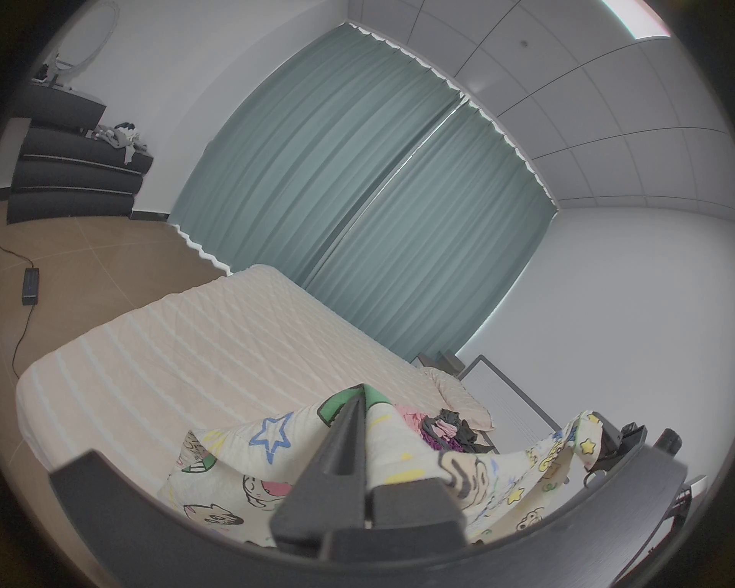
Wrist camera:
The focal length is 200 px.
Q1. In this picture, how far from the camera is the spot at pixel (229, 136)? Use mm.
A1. 1306 mm

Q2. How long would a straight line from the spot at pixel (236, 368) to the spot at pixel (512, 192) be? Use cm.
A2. 261.7 cm

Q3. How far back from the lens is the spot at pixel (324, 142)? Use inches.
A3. 56.8 in

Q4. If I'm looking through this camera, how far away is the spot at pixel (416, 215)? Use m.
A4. 1.672 m

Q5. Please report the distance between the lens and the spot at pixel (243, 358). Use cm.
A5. 53.2 cm

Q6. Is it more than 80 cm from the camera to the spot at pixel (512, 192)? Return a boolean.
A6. True

